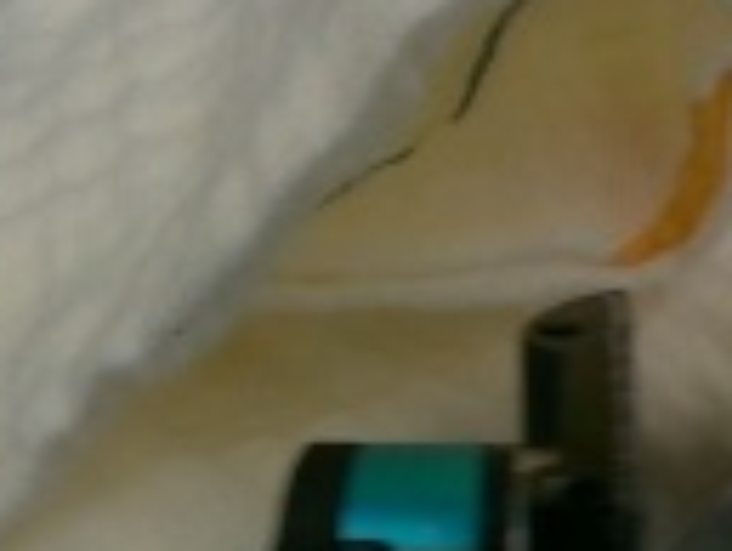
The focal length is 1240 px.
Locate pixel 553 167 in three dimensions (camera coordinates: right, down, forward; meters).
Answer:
(0.016, -0.009, 0.105)

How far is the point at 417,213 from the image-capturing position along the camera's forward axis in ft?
0.348

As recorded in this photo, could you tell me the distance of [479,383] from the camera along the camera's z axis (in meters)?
0.102

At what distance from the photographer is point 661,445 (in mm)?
95

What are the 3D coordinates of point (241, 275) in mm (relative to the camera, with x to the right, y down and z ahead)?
(-9, 0, 96)

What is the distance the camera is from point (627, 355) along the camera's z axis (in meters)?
0.084

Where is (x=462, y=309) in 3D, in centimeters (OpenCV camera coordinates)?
(0.8, 0.3, 10.4)

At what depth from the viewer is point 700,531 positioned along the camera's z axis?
0.092 meters

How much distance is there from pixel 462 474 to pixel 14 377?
45mm

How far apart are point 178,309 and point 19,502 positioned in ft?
0.070

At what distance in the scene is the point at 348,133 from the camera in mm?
91

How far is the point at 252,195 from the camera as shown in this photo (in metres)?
0.095

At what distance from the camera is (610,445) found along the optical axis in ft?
0.245

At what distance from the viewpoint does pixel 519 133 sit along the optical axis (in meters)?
0.106
